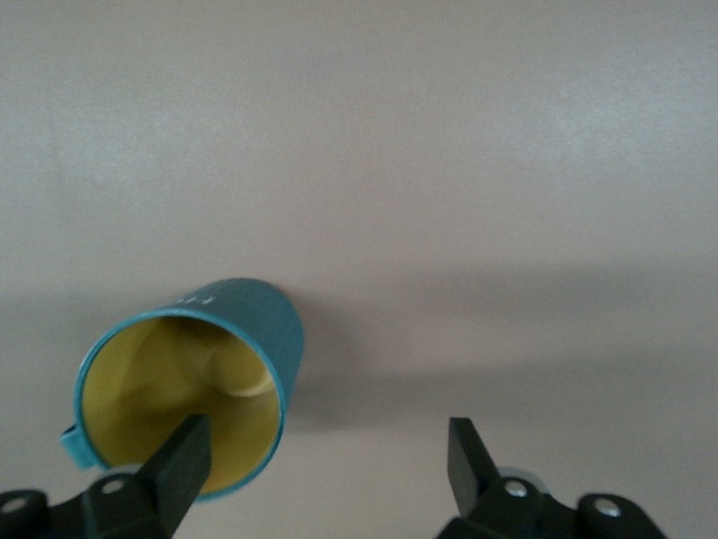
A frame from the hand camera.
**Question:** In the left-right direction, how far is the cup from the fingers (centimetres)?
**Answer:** 7.4 left

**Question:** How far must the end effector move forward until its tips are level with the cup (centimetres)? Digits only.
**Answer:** 9.7

